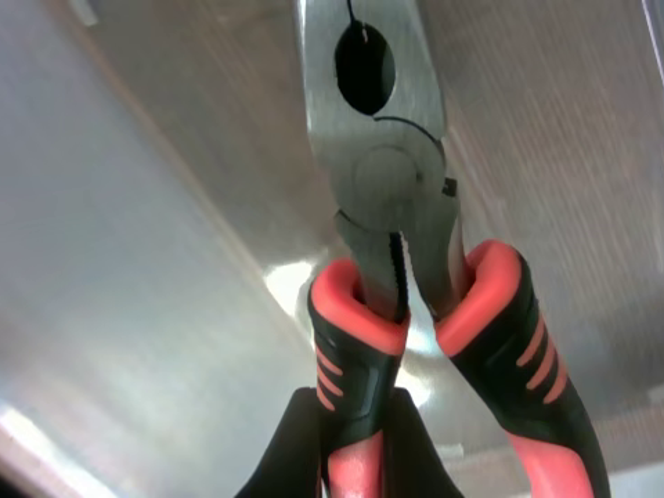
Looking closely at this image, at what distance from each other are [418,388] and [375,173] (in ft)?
0.545

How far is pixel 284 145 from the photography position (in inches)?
6.53

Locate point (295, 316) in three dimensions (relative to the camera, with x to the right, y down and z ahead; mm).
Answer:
(-16, 30, 203)

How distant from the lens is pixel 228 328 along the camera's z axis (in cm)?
21.3

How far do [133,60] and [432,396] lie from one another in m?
0.190

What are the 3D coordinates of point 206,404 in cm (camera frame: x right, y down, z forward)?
(-6.7, 8.3, 24.1)

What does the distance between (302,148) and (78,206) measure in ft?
0.331

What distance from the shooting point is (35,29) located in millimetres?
158

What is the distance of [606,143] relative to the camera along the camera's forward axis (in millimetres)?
149

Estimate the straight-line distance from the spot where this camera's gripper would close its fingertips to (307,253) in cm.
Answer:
9.9

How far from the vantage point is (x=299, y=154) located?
6.57 inches

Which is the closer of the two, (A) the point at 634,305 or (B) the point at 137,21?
(B) the point at 137,21

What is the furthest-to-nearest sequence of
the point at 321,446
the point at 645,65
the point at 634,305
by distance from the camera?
the point at 634,305 > the point at 645,65 > the point at 321,446

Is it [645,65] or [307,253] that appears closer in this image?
[645,65]

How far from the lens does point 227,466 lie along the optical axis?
26.6 centimetres

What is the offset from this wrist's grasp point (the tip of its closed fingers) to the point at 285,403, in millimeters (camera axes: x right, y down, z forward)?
(-27, 45, 138)

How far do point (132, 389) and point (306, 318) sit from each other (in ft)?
0.369

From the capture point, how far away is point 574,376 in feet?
0.653

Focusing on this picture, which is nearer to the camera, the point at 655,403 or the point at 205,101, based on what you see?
the point at 205,101

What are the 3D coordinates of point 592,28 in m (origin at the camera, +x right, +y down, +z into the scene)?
(0.080, -0.068, 0.134)

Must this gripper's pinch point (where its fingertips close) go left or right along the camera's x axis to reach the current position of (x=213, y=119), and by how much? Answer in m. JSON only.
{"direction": "left", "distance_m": 0.046}

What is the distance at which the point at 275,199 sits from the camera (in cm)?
17.7

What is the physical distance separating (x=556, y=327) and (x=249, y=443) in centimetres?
17.3

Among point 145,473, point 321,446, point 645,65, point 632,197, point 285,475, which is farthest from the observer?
point 145,473

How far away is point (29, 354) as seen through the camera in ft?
0.790

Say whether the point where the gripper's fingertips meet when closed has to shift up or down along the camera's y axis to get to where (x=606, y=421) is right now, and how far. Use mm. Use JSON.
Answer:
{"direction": "down", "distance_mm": 48}

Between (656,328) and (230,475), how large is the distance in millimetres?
238
